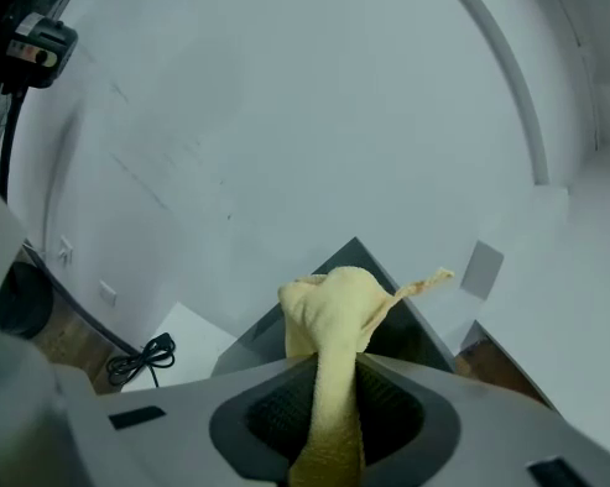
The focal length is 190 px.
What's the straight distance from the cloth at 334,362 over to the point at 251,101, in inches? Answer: approx. 22.9 in
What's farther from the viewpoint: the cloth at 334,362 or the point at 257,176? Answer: the point at 257,176
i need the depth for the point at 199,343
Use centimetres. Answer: approx. 45.6 cm
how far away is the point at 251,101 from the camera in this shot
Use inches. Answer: approx. 17.2 in
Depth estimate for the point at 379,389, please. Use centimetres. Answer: approx. 6.8 cm
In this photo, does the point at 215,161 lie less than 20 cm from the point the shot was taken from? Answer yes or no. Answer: no
